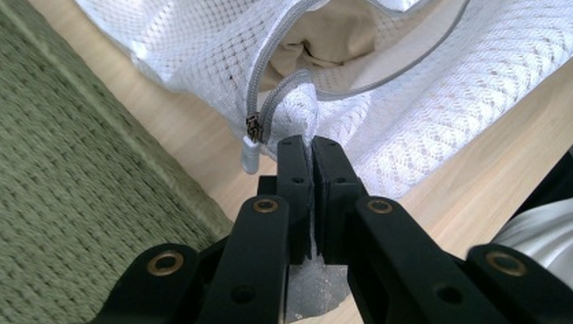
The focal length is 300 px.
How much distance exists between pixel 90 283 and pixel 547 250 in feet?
1.507

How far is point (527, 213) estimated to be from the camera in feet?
1.217

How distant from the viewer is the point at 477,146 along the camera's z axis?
31.1cm

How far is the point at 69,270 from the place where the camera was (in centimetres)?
25.3

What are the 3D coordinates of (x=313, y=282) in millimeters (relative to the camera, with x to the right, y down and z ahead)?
(9, 40, 98)

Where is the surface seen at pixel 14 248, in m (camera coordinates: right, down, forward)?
(-0.232, 0.073, 0.252)

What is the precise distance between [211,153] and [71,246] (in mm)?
143

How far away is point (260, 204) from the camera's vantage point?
78 millimetres

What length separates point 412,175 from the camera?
5.15 inches

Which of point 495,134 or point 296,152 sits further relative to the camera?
point 495,134

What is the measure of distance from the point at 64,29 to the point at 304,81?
27.7 cm

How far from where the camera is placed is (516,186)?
311 millimetres

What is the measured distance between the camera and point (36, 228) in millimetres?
255

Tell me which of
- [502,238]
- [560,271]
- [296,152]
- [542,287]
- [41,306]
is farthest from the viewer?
[502,238]

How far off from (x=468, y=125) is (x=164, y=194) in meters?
0.240

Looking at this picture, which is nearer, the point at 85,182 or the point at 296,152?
the point at 296,152

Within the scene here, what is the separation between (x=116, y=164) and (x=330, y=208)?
246mm

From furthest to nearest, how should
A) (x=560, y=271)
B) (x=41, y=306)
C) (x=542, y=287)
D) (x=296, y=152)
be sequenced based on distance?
(x=560, y=271) → (x=41, y=306) → (x=296, y=152) → (x=542, y=287)

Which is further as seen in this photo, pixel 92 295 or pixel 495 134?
pixel 495 134

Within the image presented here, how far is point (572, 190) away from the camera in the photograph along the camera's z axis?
0.383 metres

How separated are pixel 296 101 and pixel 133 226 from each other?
0.666 ft

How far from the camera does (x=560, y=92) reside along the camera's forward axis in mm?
330

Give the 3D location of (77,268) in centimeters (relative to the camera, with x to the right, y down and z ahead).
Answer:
(-18.0, 9.2, 25.4)
